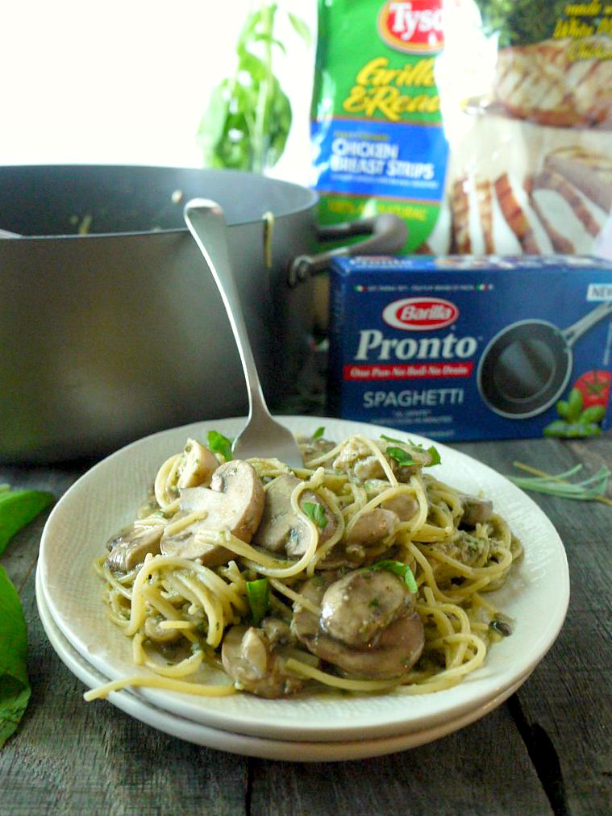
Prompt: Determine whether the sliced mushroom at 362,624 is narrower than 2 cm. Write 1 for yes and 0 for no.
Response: 0

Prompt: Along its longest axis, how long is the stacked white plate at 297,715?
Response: 18.8 cm.

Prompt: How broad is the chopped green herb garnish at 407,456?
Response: 1.0 cm.

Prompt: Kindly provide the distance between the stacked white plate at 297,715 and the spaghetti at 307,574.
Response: 6.9 cm.

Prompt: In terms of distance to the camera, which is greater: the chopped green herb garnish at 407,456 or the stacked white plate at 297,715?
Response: The chopped green herb garnish.

